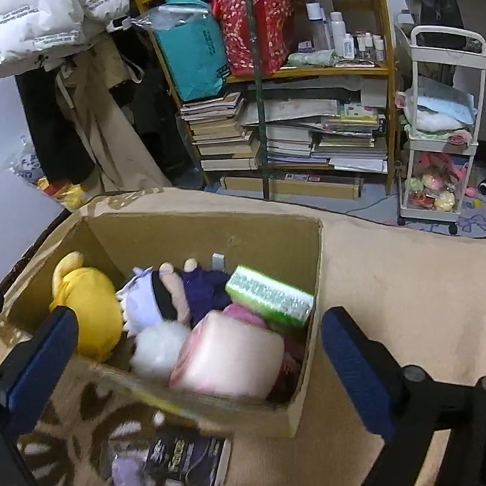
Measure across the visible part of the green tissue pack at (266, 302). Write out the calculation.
Actual size ≈ 3.2 cm
Edge pixels: (261, 316), (276, 280)
Size in the image = √((276 - 261)² + (316 - 280)²) = 39 px
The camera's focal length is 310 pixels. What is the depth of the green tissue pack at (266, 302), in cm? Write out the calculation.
Depth = focal length · actual size / size in the image = 310 · 3.2 / 39 = 25.4 cm
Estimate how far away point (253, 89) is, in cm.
89.7
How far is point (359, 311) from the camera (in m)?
0.263
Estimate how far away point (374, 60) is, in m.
0.672
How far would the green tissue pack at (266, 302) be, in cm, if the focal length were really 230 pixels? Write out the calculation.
Depth = focal length · actual size / size in the image = 230 · 3.2 / 39 = 18.9 cm
